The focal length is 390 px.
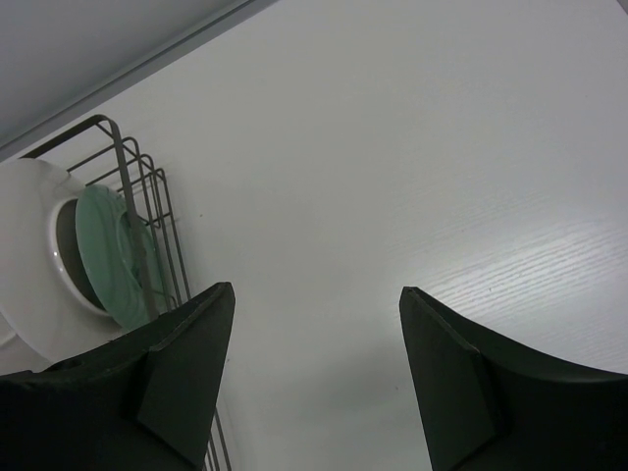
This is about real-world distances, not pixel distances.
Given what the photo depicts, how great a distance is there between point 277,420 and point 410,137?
310 mm

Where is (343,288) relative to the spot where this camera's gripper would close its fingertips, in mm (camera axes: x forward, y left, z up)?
(231, -25, -26)

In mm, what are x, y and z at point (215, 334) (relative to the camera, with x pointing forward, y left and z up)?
(124, 34, -30)

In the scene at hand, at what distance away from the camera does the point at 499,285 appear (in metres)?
0.338

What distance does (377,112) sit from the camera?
41.0 centimetres

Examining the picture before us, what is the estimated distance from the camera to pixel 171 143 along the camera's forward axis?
0.488m

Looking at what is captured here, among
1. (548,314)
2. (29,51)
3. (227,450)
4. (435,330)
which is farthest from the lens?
(29,51)

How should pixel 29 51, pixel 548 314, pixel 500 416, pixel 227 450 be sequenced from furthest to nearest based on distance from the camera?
pixel 29 51 > pixel 227 450 > pixel 548 314 > pixel 500 416

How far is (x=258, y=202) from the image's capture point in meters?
0.430

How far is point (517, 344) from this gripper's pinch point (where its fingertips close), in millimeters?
77

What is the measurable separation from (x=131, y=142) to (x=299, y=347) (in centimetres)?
35.4

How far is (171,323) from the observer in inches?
4.06

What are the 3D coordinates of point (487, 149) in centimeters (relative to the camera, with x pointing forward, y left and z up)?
(36.6, -15.8, 8.6)

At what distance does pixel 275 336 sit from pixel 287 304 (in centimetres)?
3.4

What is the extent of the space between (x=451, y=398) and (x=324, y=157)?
351 millimetres

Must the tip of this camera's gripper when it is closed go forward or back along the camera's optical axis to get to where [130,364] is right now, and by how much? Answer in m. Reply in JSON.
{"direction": "back", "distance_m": 0.076}

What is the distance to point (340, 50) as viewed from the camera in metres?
0.440

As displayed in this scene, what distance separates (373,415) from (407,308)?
0.812 feet

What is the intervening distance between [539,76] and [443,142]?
0.108m

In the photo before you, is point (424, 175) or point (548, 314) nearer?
point (548, 314)

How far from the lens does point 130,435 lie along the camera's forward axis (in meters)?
0.070

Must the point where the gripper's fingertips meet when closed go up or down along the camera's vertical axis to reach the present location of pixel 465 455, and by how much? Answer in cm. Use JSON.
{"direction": "down", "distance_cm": 2.6}

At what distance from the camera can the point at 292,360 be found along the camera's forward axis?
380 mm

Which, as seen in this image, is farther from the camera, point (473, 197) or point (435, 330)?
point (473, 197)

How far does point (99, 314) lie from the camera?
334 mm

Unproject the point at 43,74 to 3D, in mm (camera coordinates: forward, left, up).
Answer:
(546, 397, 238)

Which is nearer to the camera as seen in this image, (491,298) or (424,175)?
(491,298)
